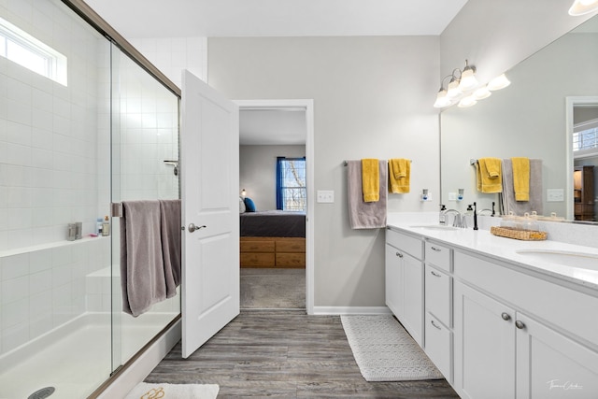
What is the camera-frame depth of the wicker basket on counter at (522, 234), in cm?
143.6
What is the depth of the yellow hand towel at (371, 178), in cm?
233.0
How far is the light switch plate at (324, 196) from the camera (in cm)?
241.4
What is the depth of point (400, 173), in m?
2.363
